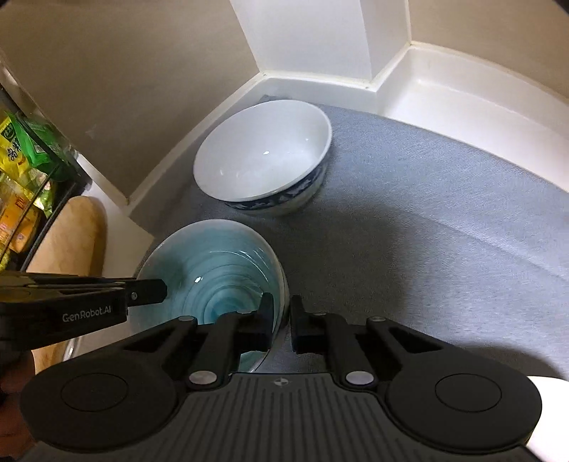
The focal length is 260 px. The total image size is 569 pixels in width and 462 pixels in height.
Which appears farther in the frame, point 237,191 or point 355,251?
point 237,191

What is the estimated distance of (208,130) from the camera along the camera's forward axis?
0.881 feet

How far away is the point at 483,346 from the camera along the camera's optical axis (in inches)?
5.10

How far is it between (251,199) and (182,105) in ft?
0.510

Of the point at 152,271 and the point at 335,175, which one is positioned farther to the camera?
the point at 335,175

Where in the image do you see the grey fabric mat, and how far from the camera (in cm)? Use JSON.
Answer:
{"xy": [409, 213], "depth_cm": 19.4}

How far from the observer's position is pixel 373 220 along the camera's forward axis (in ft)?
0.661

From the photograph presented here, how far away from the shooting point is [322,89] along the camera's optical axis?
0.257 metres

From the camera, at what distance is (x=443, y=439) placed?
0.032m

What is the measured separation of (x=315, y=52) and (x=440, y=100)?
16.7cm

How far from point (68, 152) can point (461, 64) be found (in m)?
0.652

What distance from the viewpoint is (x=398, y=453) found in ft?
0.106

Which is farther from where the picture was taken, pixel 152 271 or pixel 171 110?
pixel 171 110

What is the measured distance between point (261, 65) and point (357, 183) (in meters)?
0.198

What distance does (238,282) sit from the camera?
0.590ft

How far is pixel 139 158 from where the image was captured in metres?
0.231

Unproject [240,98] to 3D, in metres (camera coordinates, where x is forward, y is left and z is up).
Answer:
(0.280, 0.048, 0.162)

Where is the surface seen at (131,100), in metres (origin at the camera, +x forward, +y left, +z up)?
(0.195, 0.138, 0.126)
